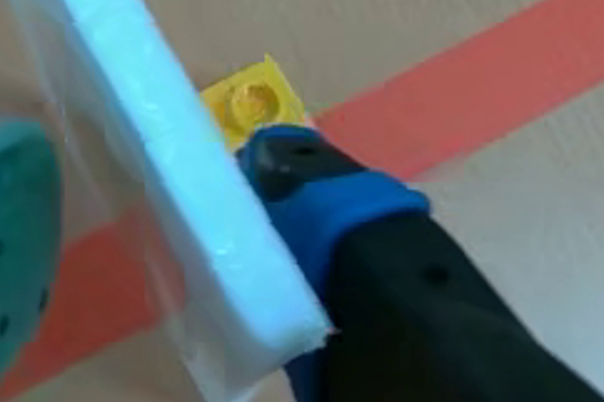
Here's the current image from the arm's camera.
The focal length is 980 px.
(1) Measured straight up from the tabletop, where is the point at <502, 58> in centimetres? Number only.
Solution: 0.0
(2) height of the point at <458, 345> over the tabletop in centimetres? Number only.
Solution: 10.3
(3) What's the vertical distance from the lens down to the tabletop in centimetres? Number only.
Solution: 17.9
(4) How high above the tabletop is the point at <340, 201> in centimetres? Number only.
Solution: 8.5
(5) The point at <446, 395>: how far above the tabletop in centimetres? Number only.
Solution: 10.4
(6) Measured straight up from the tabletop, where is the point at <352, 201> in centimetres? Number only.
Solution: 8.5
